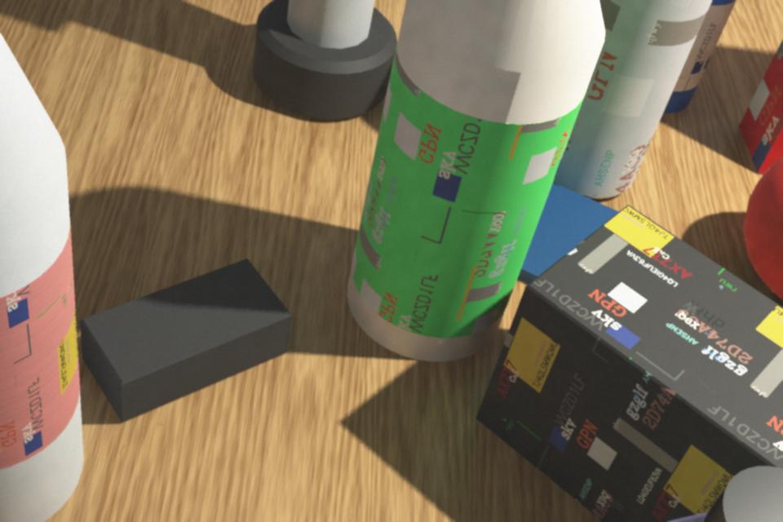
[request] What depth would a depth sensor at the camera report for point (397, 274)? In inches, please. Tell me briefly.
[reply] The camera is 16.1 inches from point (397, 274).
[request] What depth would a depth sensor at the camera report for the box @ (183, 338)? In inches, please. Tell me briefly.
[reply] The camera is 15.5 inches from the box @ (183, 338).
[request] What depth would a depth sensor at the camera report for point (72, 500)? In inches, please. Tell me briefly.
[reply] The camera is 14.5 inches from point (72, 500).
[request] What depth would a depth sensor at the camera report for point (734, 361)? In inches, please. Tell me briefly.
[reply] The camera is 14.1 inches from point (734, 361).
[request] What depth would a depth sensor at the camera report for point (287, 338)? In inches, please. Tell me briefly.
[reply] The camera is 16.6 inches from point (287, 338).
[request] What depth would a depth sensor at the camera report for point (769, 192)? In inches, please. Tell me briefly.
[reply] The camera is 18.5 inches from point (769, 192).
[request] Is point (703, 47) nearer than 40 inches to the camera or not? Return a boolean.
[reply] true
